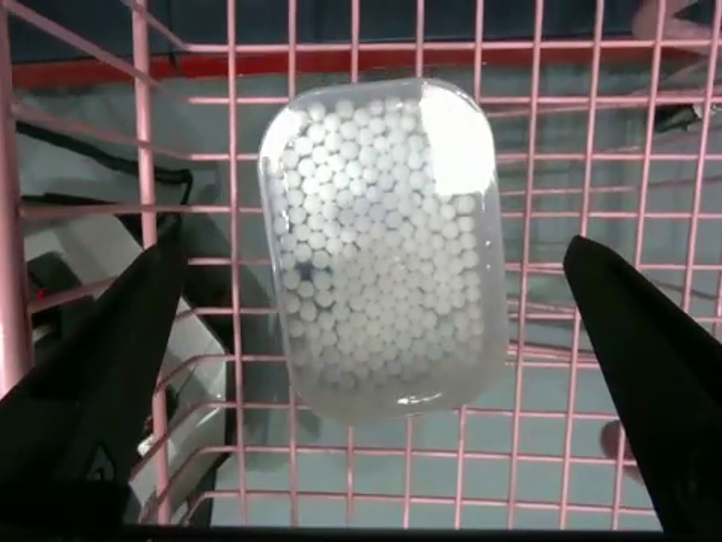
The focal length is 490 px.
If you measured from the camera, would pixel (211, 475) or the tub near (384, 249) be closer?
The tub near (384, 249).
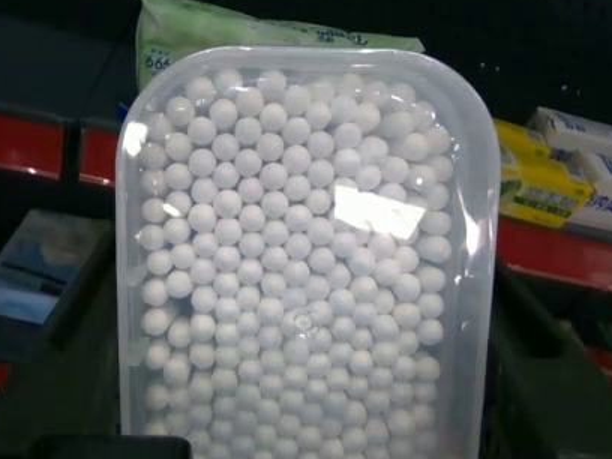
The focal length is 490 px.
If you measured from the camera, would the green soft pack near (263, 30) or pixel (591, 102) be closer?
The green soft pack near (263, 30).
